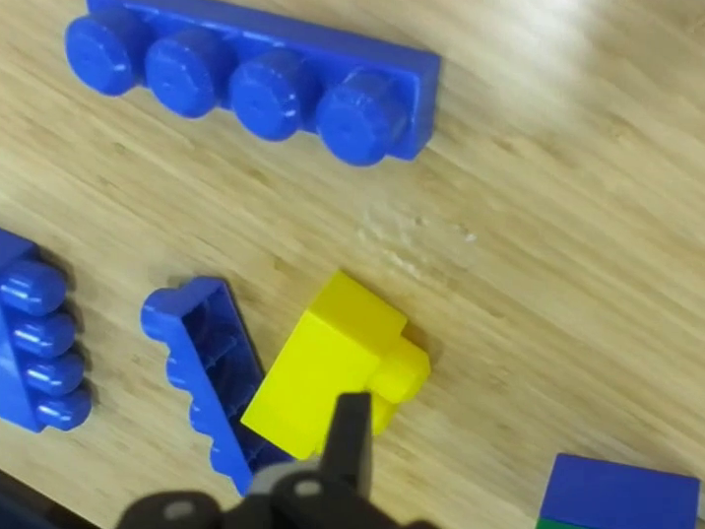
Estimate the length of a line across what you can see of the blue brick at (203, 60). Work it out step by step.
Physical span ≈ 12.8 cm
Edge pixels: (68, 27), (432, 118)
Apparent span = sqrt((432 - 68)^2 + (118 - 27)^2) = 375 px
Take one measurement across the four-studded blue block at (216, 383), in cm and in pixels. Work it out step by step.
Physical span ≈ 3.7 cm
Edge pixels: (192, 396), (259, 362)
Apparent span = sqrt((259 - 192)^2 + (396 - 362)^2) = 75 px
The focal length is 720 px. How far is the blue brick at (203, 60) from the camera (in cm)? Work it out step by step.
Depth = focal length * physical span / apparent span = 720 * 12.8 / 375 = 24.6 cm
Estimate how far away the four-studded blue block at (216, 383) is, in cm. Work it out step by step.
Depth = focal length * physical span / apparent span = 720 * 3.7 / 75 = 35.5 cm
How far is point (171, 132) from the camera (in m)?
0.306
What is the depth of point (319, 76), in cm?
24.5
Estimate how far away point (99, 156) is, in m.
0.329
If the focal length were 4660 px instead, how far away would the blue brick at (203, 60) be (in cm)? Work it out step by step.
Depth = focal length * physical span / apparent span = 4660 * 12.8 / 375 = 159.1 cm
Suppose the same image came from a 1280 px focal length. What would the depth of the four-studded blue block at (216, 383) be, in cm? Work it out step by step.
Depth = focal length * physical span / apparent span = 1280 * 3.7 / 75 = 63.1 cm
